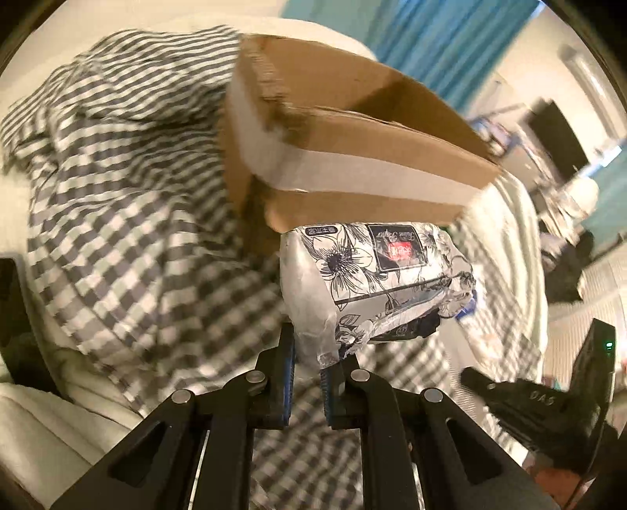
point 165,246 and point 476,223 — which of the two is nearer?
point 165,246

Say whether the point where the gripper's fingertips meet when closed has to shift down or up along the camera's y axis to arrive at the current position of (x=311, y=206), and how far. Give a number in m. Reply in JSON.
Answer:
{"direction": "up", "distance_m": 0.072}

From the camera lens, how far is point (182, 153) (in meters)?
0.239

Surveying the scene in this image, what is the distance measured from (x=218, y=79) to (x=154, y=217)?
0.300m

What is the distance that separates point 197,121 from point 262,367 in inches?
12.92

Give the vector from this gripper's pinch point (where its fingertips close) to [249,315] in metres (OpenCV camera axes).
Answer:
(-0.042, 0.002, 0.038)

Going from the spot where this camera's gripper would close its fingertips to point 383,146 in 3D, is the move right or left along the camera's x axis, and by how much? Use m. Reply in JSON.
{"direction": "right", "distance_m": 0.041}

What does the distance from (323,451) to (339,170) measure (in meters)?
0.205

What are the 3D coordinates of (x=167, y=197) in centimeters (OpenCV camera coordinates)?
(-10.8, -5.1, 15.6)

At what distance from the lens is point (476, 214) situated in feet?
1.183

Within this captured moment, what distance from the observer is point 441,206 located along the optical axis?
21.4 centimetres

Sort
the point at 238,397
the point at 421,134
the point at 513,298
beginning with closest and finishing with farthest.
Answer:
the point at 238,397
the point at 421,134
the point at 513,298

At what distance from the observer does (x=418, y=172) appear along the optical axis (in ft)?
0.489

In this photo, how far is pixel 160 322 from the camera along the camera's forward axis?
12.5cm

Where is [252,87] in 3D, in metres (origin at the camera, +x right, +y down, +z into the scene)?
(-0.034, -0.105, 0.112)

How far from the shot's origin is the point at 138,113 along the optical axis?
187 millimetres

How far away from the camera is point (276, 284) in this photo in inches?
7.65

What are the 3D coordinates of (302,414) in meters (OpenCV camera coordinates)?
(-0.005, 0.121, 0.167)

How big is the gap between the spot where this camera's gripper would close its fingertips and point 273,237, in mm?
71

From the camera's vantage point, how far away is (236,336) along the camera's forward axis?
0.513 feet

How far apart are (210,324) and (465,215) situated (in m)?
0.415

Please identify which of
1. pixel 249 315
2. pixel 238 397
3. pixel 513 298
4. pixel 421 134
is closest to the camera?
pixel 238 397

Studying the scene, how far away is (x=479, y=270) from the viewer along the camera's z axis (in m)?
0.322

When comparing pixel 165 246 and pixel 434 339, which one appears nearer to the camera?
pixel 165 246

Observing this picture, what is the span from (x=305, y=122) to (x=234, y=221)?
0.491 ft

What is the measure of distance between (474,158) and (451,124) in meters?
0.144
